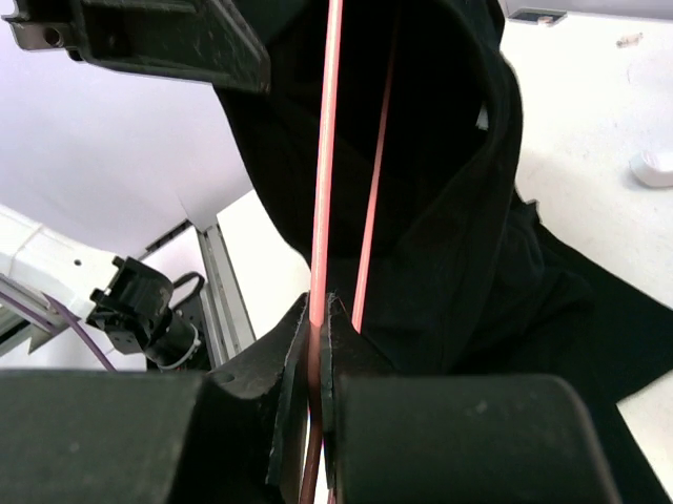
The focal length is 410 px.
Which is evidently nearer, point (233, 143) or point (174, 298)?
point (174, 298)

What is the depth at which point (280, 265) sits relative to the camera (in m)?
0.588

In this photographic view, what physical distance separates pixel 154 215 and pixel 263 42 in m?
0.674

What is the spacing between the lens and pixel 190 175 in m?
0.745

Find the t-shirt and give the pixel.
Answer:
[463,211]

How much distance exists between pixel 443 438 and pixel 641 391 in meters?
0.353

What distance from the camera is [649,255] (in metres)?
0.362

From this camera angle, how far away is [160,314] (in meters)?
0.475

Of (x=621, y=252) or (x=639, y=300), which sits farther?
(x=621, y=252)

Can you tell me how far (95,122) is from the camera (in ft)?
2.101

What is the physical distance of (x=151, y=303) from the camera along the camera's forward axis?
18.13 inches

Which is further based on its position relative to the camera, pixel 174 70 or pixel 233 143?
pixel 233 143

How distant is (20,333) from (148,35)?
878 mm

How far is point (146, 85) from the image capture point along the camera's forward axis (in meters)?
0.642

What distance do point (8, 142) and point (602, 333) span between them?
793mm

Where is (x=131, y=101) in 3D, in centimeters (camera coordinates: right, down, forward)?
(-32.4, -24.9, 64.5)

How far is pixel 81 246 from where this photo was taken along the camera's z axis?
0.438 m

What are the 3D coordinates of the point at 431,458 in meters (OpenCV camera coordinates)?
(0.007, 0.015, 0.030)
